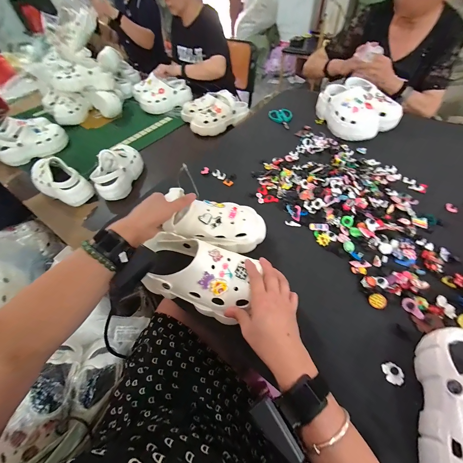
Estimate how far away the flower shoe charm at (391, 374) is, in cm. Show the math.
Edges: (388, 361), (399, 386)
Actual size ≈ 4.2 cm
Size in pixels = sqrt((399 - 388)^2 + (386 - 361)^2) = 27 px
Focal length ≈ 220 px
Distance = focal length * actual size / size in pixels = 220 * 4.2 / 27 = 34.2 cm
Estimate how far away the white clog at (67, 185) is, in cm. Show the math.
Edges: (34, 162), (87, 201)
Actual size ≈ 22.6 cm
Size in pixels = sqrt((87 - 34)^2 + (201 - 162)^2) = 66 px
Distance = focal length * actual size / size in pixels = 220 * 22.6 / 66 = 75.3 cm
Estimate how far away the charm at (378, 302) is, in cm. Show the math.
Edges: (367, 301), (387, 301)
Actual size ≈ 3.6 cm
Size in pixels = 387 - 367 = 20 px
Distance = focal length * actual size / size in pixels = 220 * 3.6 / 20 = 39.6 cm
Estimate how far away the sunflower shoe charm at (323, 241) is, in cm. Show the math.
Edges: (315, 241), (331, 241)
Actual size ≈ 3.4 cm
Size in pixels = 331 - 315 = 16 px
Distance = focal length * actual size / size in pixels = 220 * 3.4 / 16 = 46.8 cm
